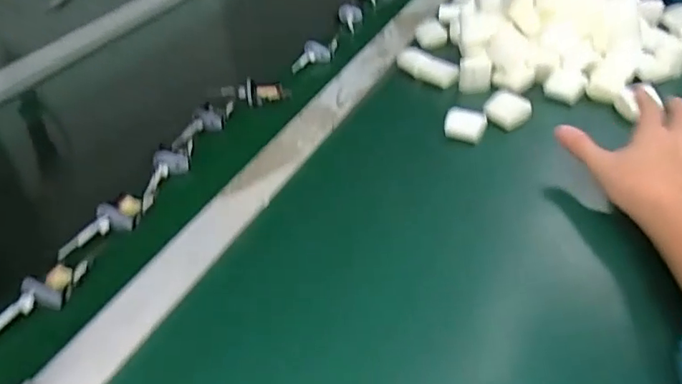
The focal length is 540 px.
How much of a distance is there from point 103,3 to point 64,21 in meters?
0.082

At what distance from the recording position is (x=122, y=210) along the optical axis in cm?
50.7

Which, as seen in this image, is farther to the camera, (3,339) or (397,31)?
(397,31)

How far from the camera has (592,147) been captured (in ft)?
1.539

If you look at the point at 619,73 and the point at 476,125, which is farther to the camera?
the point at 619,73

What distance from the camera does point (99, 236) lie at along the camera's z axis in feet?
1.635

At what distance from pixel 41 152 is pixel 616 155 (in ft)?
3.500

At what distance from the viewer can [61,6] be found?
964 mm

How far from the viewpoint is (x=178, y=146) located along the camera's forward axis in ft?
1.922

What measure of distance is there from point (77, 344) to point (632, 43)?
0.652 m

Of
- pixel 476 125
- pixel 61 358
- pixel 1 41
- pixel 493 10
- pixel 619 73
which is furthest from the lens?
pixel 1 41

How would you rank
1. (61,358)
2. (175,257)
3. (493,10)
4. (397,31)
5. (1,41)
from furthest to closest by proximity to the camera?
(1,41), (397,31), (493,10), (175,257), (61,358)

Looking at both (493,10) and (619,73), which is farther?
(493,10)

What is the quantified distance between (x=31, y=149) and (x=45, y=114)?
0.247 ft

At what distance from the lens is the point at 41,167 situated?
111.3 centimetres

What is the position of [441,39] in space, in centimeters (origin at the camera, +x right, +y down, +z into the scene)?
(13.4, -20.3, 71.3)

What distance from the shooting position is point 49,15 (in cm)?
95.2

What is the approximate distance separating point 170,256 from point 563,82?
45.5 cm

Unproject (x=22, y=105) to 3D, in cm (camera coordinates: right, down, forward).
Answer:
(-60.6, -16.4, 102.1)

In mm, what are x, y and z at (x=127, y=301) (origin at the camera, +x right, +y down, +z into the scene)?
(-168, 86, 421)

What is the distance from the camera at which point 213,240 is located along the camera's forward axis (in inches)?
18.60

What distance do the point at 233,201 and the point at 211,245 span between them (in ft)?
0.173

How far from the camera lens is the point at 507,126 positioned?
22.03 inches
